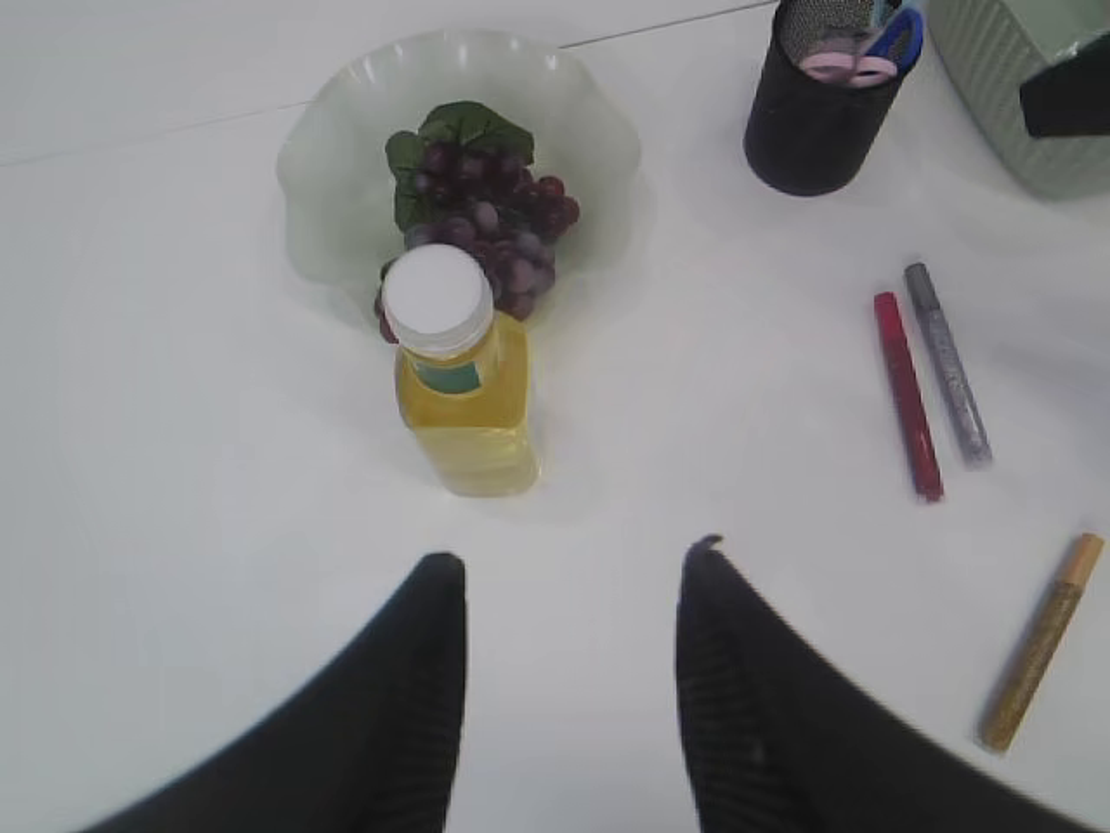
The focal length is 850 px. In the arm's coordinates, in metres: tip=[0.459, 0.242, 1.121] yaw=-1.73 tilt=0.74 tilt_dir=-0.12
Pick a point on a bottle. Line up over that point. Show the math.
Bottle: pixel (460, 372)
Going straight down, the gripper lands at: (581, 693)
Error right in the image ≈ -0.049 m
Error up in the image ≈ 0.118 m
Image right, in the arm's axes = (cos(yaw), sin(yaw)) = (cos(-1.73), sin(-1.73)) = (-0.159, -0.987)
Image up, in the arm's axes = (-sin(yaw), cos(yaw)) = (0.987, -0.159)
Move = error right * image right + error up * image up = -0.049 * (-0.159, -0.987) + 0.118 * (0.987, -0.159) = (0.124, 0.030) m
New position = tip + move = (0.459, 0.242) + (0.124, 0.030) = (0.583, 0.272) m
Distance to move = sqrt(0.124^2 + 0.030^2) = 0.128 m
Lined up already (within 0.02 m)? 0.128 >= 0.02, so no
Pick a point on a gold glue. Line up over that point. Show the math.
Gold glue: pixel (1041, 644)
Going straight down, the gripper lands at: (581, 693)
Error right in the image ≈ 0.235 m
Error up in the image ≈ 0.027 m
Image right, in the arm's axes = (cos(yaw), sin(yaw)) = (cos(-1.73), sin(-1.73)) = (-0.159, -0.987)
Image up, in the arm's axes = (-sin(yaw), cos(yaw)) = (0.987, -0.159)
Move = error right * image right + error up * image up = 0.235 * (-0.159, -0.987) + 0.027 * (0.987, -0.159) = (-0.011, -0.236) m
New position = tip + move = (0.459, 0.242) + (-0.011, -0.236) = (0.448, 0.006) m
Distance to move = sqrt((-0.011)^2 + (-0.236)^2) = 0.236 m
Lined up already (within 0.02 m)? 0.236 >= 0.02, so no
